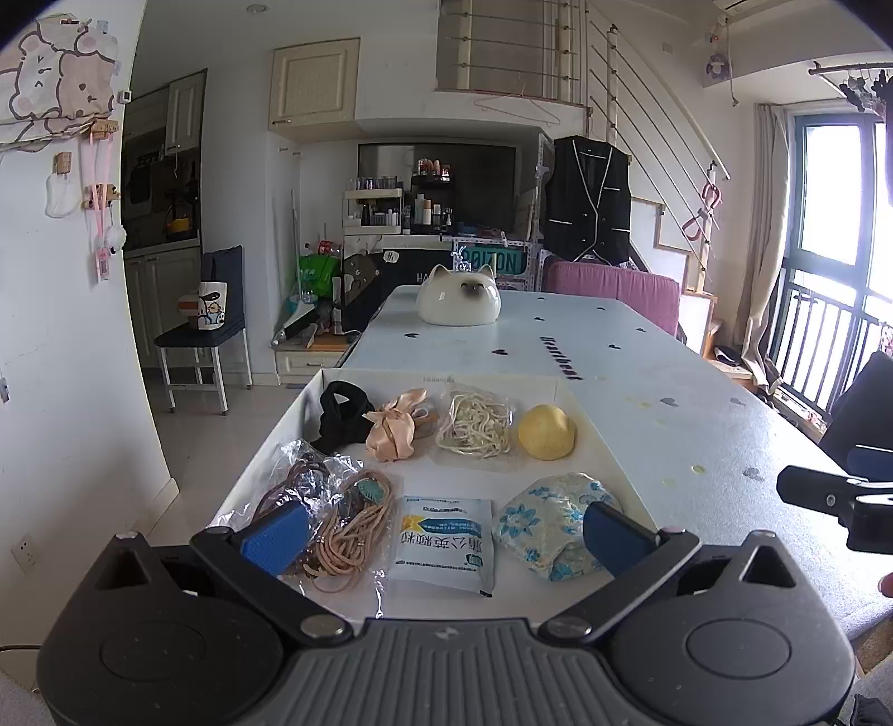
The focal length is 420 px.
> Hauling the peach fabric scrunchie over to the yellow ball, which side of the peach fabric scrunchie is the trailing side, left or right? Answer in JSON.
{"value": "left"}
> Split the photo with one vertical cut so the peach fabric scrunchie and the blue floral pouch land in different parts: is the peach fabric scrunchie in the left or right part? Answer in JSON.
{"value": "left"}
